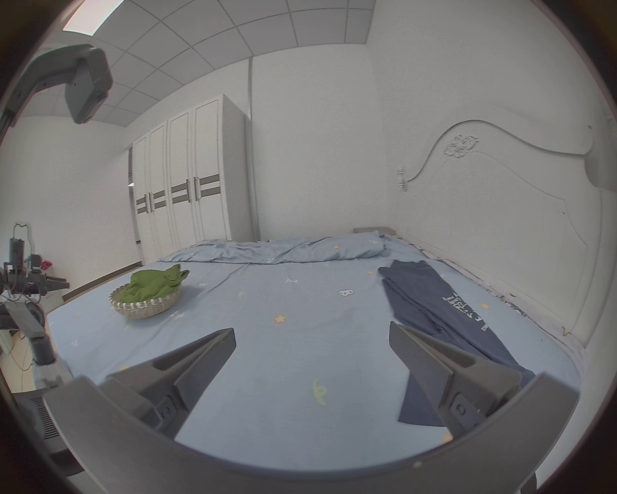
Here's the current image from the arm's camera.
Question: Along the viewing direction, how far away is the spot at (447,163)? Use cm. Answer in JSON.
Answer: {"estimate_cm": 59.9}

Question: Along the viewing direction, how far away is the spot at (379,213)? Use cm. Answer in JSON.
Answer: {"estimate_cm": 177.6}

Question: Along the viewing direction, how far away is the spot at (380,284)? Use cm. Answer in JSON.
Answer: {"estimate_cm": 57.3}

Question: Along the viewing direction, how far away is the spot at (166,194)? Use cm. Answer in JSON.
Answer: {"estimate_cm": 149.9}

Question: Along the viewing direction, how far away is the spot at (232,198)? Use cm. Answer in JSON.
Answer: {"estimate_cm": 153.9}

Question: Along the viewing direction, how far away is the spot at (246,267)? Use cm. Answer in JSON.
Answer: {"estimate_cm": 84.5}

